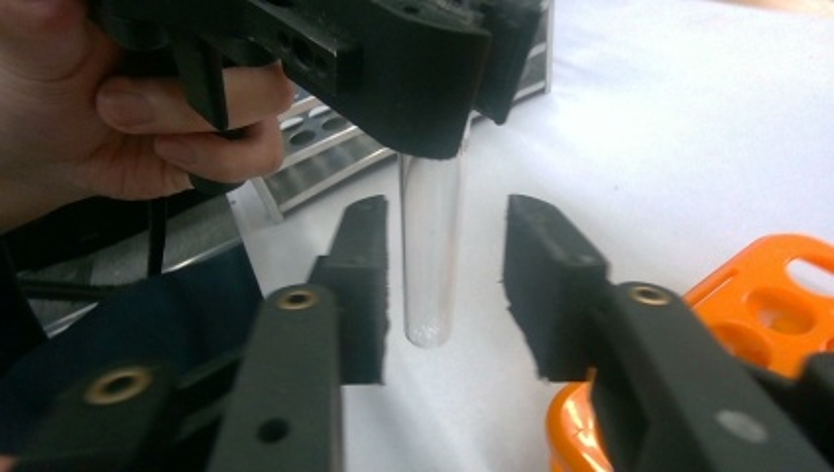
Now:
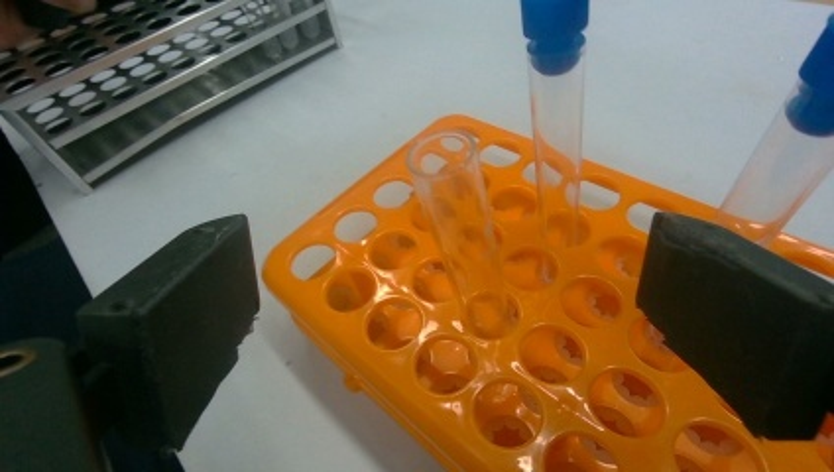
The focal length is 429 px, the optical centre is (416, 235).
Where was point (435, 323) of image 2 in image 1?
out of view
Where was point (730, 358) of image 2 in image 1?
on the gripper
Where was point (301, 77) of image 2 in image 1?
[503, 123]
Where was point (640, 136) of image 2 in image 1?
out of view
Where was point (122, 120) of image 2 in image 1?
[322, 152]
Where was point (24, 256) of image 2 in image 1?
[204, 266]
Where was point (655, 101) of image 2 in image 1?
out of view
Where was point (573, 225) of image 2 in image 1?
out of view
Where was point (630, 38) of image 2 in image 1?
out of view
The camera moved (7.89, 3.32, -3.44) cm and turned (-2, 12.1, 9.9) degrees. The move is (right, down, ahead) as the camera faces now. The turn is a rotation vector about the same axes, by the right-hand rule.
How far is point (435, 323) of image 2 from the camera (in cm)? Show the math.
Same point in image 1: out of view, so can't triangulate
Depth ~ 13.8 cm
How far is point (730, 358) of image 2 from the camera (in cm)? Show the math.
Same point in image 1: it moves with the camera, so can't triangulate
Depth ~ 7.0 cm
